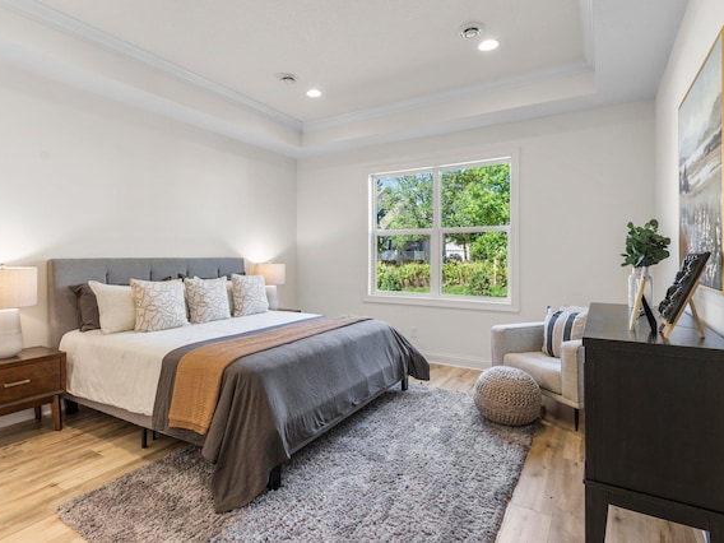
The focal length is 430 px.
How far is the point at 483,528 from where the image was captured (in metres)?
1.86

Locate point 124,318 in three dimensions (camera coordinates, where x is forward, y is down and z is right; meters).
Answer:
(3.10, 0.34, -1.77)

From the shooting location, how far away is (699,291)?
203 centimetres

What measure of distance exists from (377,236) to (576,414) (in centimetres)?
292

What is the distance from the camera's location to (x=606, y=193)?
3825 mm

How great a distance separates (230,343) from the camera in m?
2.63

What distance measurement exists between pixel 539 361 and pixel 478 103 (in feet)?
7.87

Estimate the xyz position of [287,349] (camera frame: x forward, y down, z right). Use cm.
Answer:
(255, 47, -45)

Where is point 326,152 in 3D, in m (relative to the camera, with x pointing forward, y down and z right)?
(5.28, -1.48, -0.44)

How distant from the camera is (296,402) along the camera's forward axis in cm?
233

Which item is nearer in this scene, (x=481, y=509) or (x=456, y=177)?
(x=481, y=509)

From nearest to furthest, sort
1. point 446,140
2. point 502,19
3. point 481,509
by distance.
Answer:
point 481,509 → point 502,19 → point 446,140

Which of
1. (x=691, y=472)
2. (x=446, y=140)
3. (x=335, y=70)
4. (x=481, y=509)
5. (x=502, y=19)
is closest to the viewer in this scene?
(x=691, y=472)

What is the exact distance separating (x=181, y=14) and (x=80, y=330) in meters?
2.35

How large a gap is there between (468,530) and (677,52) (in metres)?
2.90

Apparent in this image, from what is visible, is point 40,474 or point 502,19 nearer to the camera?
point 40,474

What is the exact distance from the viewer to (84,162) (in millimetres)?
3361

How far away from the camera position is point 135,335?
2892 millimetres

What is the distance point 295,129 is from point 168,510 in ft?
13.5

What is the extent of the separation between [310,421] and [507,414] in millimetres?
1372

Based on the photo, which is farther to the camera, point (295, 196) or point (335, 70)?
point (295, 196)

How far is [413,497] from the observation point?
2100 millimetres

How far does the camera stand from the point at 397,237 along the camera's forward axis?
505 centimetres
